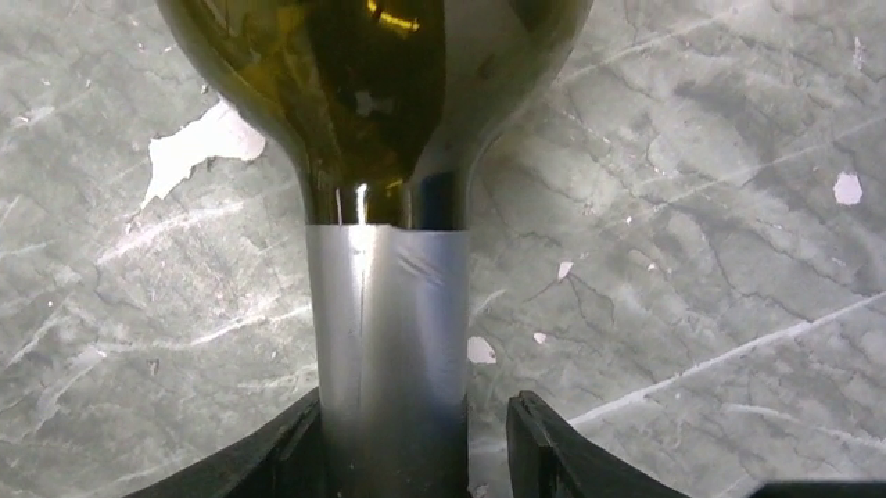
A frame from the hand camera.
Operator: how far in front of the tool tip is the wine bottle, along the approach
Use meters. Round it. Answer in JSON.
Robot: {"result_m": 0.01}
